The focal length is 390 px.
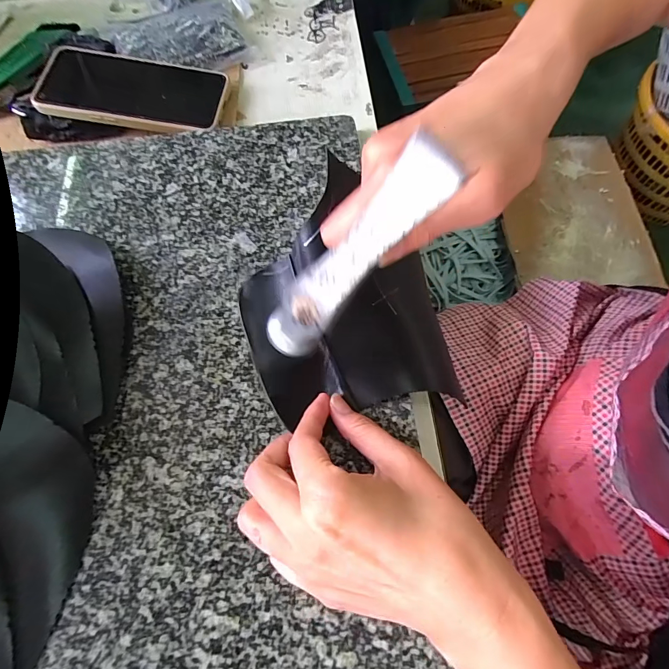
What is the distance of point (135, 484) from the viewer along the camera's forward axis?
0.238 m

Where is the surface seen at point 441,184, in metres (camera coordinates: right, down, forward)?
(0.034, -0.048, 0.124)

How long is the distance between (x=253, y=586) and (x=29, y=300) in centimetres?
23.0

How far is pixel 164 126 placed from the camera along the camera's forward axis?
34.5cm

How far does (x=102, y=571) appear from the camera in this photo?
22.2cm

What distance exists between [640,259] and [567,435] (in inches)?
30.43

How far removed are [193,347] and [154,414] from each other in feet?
0.166

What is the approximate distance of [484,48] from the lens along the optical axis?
0.824 m

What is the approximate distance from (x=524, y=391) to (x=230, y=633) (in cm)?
30.1

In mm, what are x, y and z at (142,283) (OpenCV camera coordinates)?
(-143, -38, 289)

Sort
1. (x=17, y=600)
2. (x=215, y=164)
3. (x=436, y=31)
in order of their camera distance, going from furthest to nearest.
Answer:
1. (x=436, y=31)
2. (x=215, y=164)
3. (x=17, y=600)

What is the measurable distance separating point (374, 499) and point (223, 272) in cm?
19.6

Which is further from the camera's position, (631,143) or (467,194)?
(631,143)

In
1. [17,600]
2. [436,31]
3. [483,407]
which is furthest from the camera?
[436,31]

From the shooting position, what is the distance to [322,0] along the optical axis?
431 mm

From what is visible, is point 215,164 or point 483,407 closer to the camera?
point 215,164

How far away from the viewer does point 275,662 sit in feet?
0.670

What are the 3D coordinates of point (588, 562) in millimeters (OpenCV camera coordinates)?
(210, 188, 319)

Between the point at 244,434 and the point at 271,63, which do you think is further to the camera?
the point at 271,63

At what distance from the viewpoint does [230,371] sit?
0.863 feet

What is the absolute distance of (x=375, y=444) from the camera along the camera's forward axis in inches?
8.53

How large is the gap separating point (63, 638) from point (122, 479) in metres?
0.083

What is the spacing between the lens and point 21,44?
0.413 meters
